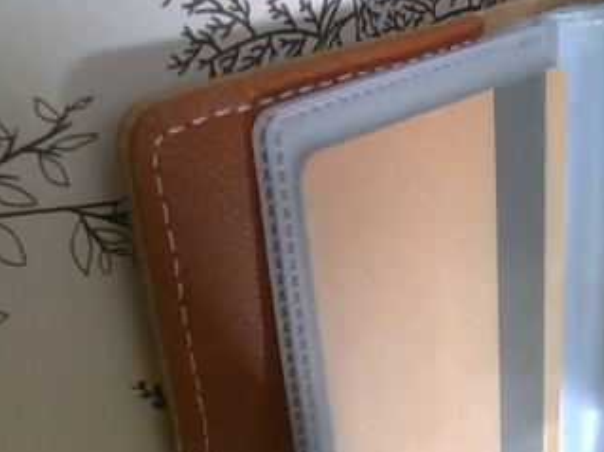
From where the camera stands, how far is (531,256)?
12.1 cm

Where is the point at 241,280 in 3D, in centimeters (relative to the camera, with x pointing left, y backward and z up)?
(0.7, -8.1, -0.6)

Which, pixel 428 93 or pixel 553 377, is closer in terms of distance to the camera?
pixel 428 93

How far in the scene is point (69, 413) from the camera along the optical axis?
3.07 inches

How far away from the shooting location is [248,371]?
0.09m

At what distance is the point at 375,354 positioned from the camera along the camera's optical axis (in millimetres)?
96

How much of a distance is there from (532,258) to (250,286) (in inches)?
2.29

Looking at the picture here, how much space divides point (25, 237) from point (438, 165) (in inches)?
2.06

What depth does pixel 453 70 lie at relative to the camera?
0.10 m

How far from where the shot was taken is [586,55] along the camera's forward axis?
0.12 metres

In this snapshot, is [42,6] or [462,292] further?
[462,292]

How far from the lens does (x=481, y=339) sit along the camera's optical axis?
0.376 ft

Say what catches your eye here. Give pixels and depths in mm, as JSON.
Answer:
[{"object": "tan card", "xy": [408, 311], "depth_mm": 99}]

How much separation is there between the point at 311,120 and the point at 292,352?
27 millimetres

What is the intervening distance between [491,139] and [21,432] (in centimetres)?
7.1

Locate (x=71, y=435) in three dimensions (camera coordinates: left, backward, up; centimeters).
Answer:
(2.5, -7.9, -2.3)

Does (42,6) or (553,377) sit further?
(553,377)

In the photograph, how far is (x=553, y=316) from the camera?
132 mm
